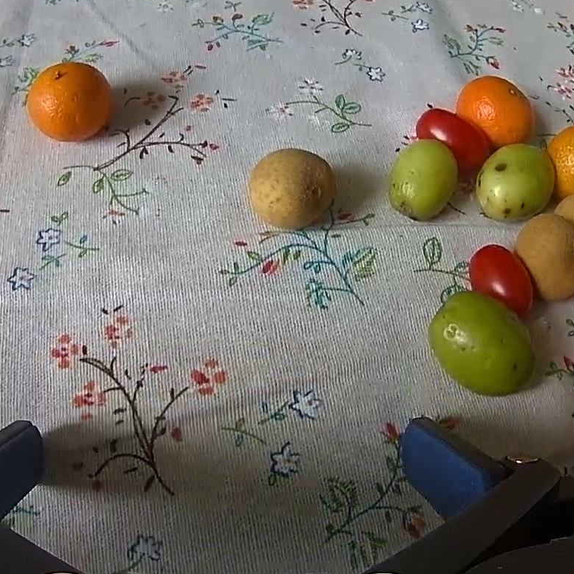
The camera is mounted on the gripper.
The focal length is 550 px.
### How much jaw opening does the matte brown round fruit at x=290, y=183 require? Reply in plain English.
My estimate is 0.029 metres.

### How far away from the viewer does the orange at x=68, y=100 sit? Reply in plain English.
About 0.191 metres from the camera.

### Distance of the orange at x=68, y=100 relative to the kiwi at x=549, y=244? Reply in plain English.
Best guess: 0.176 metres.

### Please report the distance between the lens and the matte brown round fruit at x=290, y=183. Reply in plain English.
Roughly 0.170 metres from the viewpoint.

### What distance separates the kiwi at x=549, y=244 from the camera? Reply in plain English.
The kiwi at x=549, y=244 sits about 0.158 metres away.

